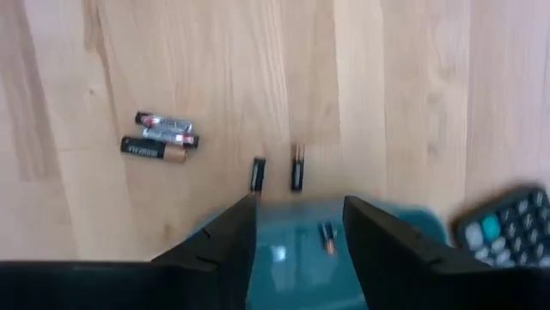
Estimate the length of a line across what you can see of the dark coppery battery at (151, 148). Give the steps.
Actual size ≈ 4.9 cm
Endpoints: (120, 143), (185, 155)
Size in the image = sqrt((185 - 120)^2 + (155 - 143)^2) = 66 px
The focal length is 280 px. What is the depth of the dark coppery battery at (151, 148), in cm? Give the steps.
Depth = focal length * actual size / size in the image = 280 * 4.9 / 66 = 20.8 cm
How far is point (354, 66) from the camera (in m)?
0.252
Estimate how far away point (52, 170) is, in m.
0.216
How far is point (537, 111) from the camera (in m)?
0.301
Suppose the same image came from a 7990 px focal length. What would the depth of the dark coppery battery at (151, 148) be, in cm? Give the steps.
Depth = focal length * actual size / size in the image = 7990 * 4.9 / 66 = 593.2 cm
